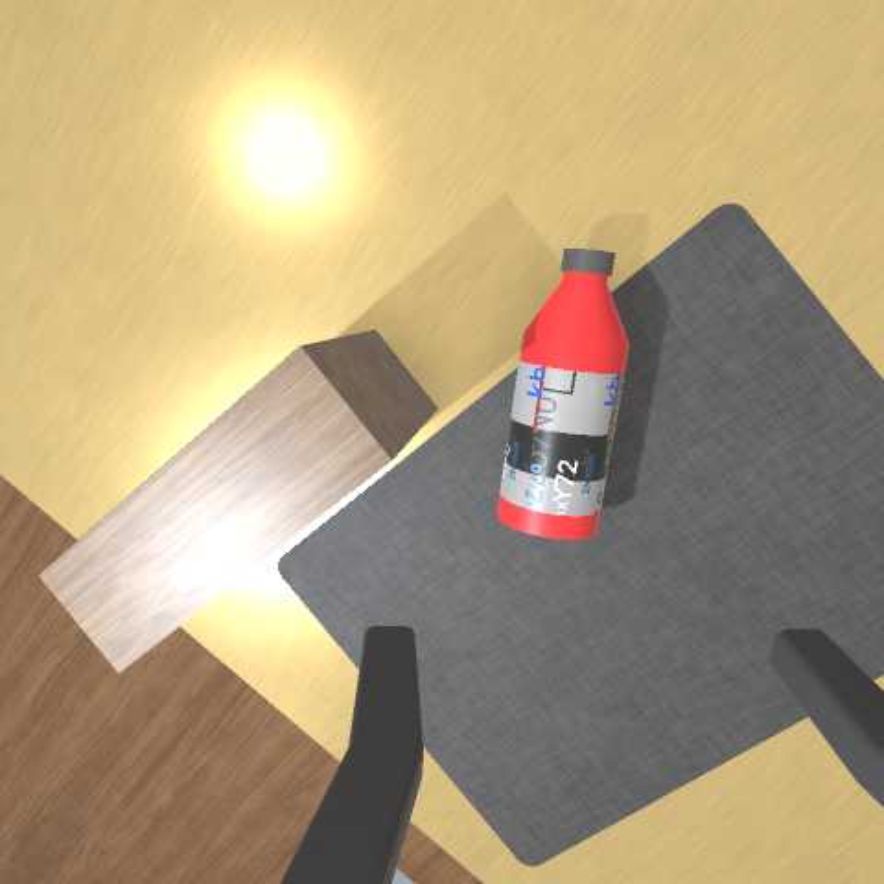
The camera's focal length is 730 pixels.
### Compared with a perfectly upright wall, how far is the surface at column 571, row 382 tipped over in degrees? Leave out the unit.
90

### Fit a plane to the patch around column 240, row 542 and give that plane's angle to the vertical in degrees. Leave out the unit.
90

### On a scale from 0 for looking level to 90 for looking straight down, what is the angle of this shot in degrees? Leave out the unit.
76

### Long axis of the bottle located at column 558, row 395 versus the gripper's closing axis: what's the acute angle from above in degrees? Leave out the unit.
85

